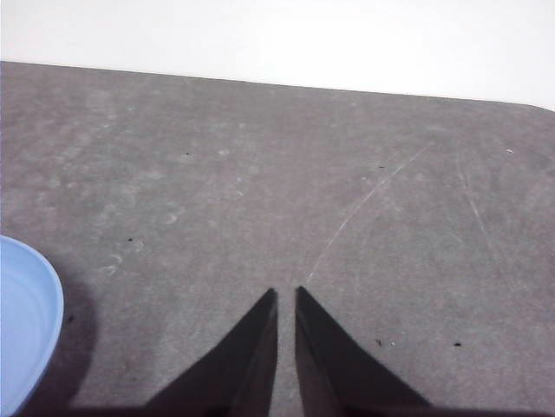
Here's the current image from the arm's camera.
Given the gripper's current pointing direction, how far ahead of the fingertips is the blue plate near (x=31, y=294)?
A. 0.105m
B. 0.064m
A. 0.105m

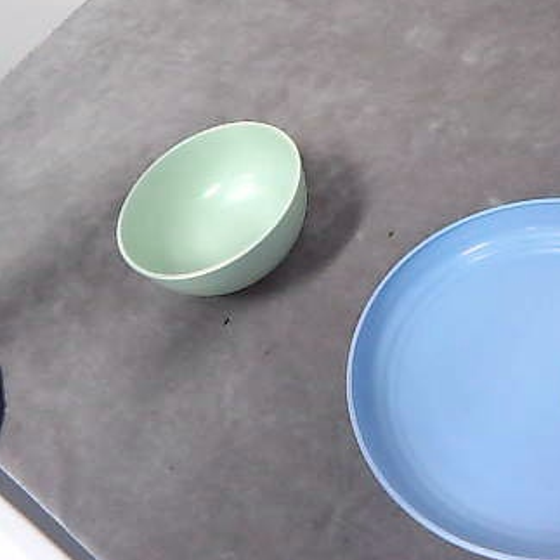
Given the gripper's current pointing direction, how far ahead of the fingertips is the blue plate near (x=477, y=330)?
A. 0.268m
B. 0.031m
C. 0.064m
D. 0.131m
A. 0.268m

